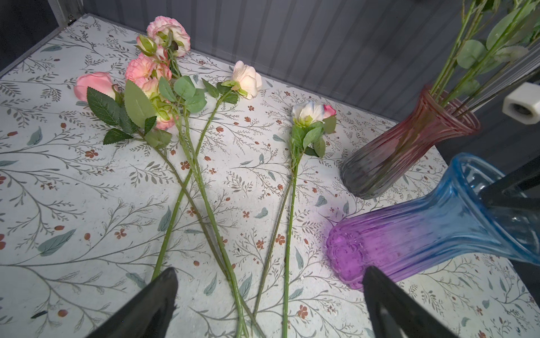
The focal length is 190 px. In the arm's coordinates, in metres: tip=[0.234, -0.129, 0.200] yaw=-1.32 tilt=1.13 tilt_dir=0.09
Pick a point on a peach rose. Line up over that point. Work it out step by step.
Peach rose: at (98, 80)
Where the gripper would land: (219, 304)
Offset right in the image ~ -0.235 m
Offset up in the image ~ 0.269 m
Image right, in the arm's axes = (cos(yaw), sin(yaw)) = (cos(-1.32), sin(-1.32)) = (0.248, -0.969)
Image up, in the arm's axes = (-sin(yaw), cos(yaw)) = (0.969, 0.248)
Move = offset right * image right + offset up * image up = -0.235 * (0.248, -0.969) + 0.269 * (0.969, 0.248) = (0.202, 0.294) m
New position = tip + move = (0.234, -0.129) + (0.202, 0.294) = (0.436, 0.165) m
Length of the move = sqrt(0.202**2 + 0.294**2) = 0.357 m
Already lined up (within 0.02 m)? 0.357 >= 0.02, so no
